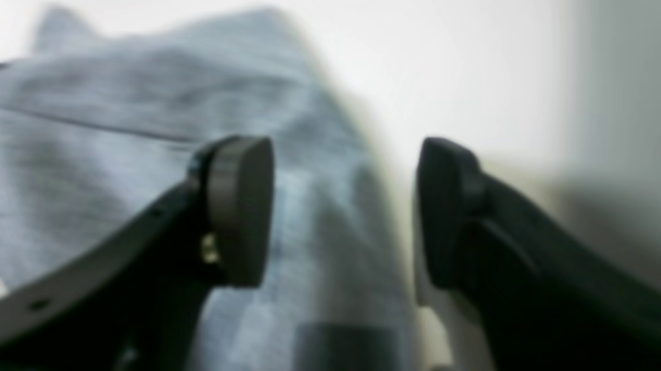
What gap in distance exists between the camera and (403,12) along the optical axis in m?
0.129

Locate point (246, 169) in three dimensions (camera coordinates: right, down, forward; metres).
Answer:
(-0.021, -0.004, 0.091)

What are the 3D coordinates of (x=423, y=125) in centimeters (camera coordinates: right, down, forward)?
(3.3, -2.1, 12.5)

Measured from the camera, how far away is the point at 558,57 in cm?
10.6

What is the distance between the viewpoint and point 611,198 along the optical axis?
100mm

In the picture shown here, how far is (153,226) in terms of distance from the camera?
2.98 inches

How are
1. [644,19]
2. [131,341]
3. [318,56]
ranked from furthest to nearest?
[318,56], [644,19], [131,341]

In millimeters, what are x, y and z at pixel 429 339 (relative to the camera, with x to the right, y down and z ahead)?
(31, 48, 111)

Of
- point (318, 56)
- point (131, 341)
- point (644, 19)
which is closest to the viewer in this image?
point (131, 341)

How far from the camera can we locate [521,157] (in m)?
0.111

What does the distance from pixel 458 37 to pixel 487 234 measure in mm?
77

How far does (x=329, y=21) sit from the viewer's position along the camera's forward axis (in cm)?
14.2

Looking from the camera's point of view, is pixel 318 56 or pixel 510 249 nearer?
pixel 510 249

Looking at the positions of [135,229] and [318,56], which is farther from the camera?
[318,56]

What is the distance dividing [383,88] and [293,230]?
6.1 centimetres

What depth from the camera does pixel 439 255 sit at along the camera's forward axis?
9.2 centimetres

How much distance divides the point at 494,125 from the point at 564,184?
27mm

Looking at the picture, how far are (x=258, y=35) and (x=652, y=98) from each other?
0.439ft

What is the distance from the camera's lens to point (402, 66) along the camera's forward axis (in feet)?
0.423

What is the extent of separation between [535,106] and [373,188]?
0.056 metres

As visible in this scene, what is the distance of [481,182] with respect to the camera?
7.9cm

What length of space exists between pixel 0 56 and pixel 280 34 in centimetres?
26.4

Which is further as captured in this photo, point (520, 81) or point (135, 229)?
point (520, 81)
